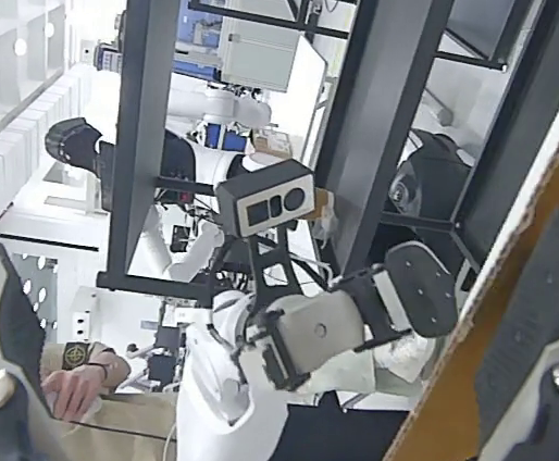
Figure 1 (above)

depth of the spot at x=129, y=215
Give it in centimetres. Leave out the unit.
68.1
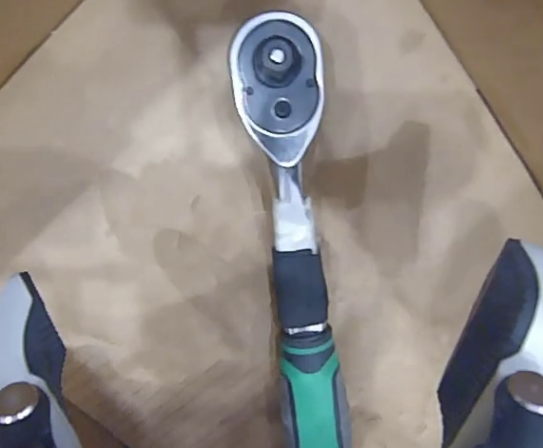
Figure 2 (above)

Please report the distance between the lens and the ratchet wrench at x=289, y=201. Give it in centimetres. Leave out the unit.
17.6
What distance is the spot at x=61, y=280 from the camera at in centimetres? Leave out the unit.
19.3
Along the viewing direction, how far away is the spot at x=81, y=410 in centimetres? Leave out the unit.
21.2
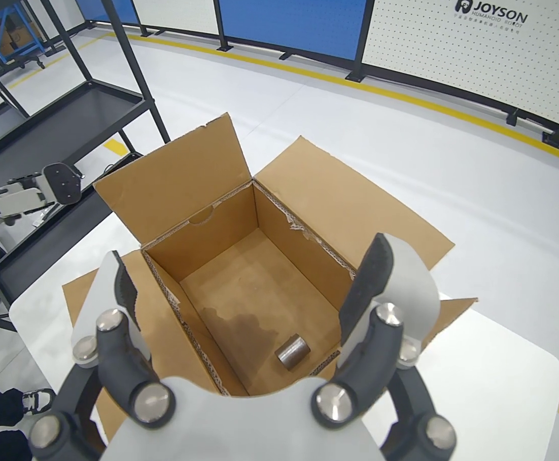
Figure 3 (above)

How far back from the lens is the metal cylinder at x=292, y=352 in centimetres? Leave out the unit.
40.6
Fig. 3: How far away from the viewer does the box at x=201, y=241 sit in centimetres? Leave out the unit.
46.0
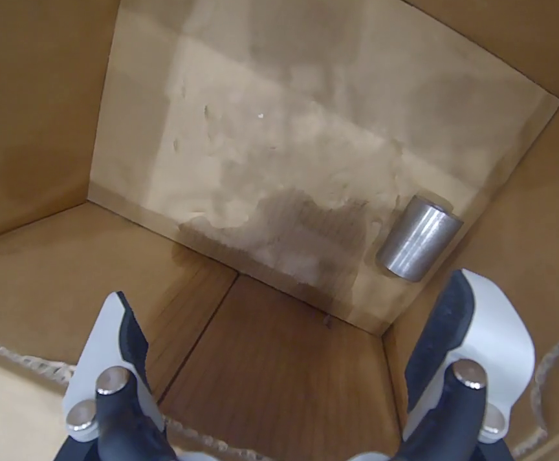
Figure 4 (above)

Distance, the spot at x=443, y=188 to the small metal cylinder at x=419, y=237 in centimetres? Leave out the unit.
4.3
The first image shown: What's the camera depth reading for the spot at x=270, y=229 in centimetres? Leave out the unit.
38.7
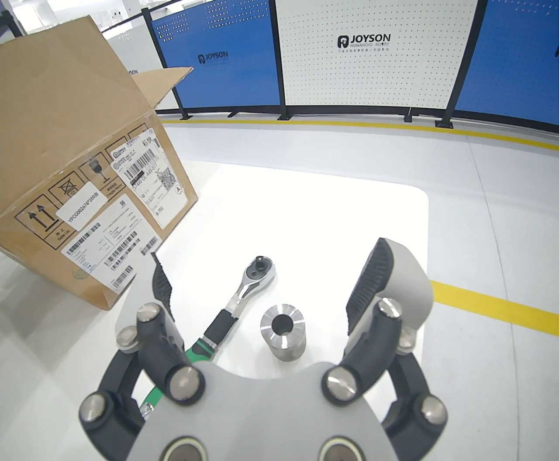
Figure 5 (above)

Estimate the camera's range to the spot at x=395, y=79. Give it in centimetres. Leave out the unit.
170.3
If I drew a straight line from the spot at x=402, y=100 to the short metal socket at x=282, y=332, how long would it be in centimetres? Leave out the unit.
232.1
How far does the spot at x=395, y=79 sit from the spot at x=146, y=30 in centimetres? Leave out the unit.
262.1
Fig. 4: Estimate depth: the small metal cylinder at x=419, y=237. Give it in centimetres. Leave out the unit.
21.7
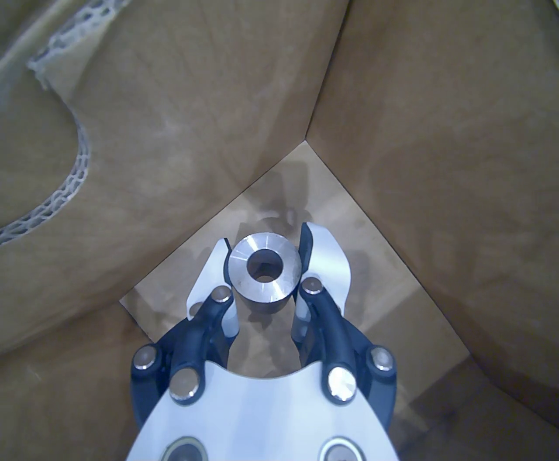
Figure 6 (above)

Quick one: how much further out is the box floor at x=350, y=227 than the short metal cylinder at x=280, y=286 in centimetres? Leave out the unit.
8.8
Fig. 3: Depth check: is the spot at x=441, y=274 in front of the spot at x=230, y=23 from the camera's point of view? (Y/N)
Y
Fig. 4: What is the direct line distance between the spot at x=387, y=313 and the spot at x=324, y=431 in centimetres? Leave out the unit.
12.4
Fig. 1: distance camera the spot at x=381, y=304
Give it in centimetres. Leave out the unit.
33.9
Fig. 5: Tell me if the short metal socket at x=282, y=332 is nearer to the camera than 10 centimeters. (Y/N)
N
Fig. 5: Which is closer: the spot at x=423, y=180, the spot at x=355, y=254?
spot at x=355, y=254
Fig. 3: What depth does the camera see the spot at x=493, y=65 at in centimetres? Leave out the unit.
161.5
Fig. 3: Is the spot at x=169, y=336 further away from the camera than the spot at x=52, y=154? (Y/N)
N
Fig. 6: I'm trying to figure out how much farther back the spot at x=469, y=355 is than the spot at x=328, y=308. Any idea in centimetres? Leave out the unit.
10.7
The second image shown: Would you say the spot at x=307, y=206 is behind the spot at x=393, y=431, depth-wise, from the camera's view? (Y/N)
N
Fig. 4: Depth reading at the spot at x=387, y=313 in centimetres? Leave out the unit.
27.1
